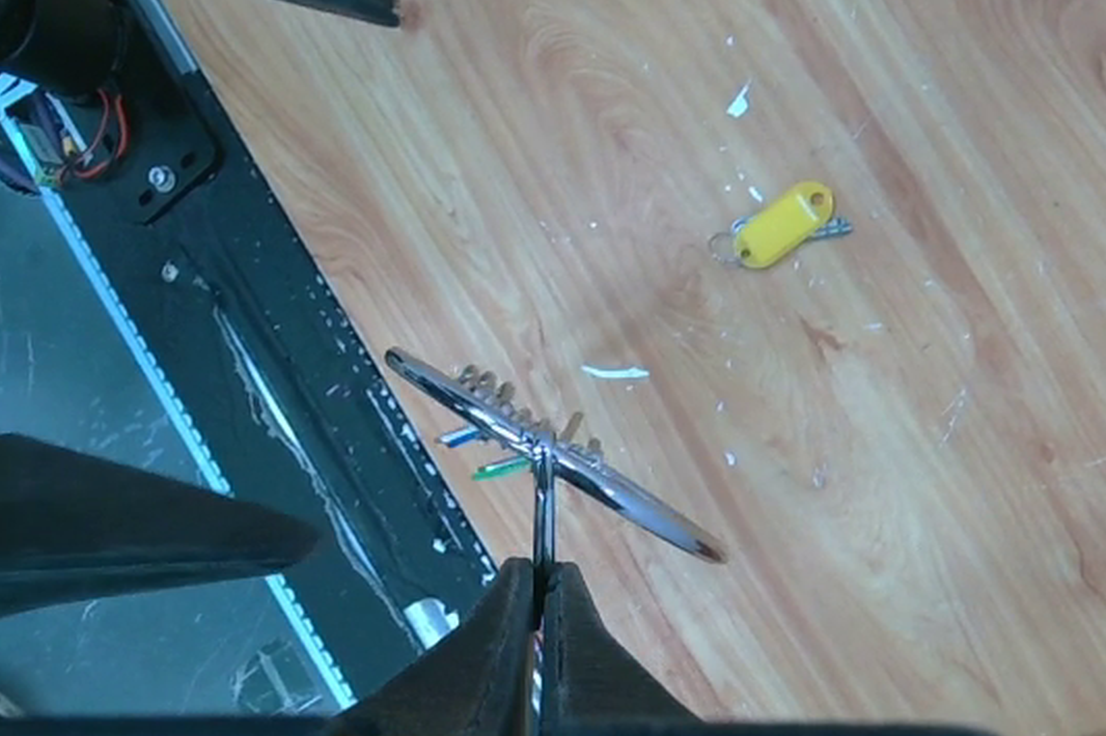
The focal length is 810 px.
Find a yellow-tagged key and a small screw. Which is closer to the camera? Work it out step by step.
Yellow-tagged key: at (802, 210), depth ≈ 37.0 cm
Small screw: at (160, 179), depth ≈ 44.7 cm
Depths: 37.0 < 44.7
Closer to the camera: yellow-tagged key
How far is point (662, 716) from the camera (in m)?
0.079
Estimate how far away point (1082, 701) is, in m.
0.373
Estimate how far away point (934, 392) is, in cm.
37.1
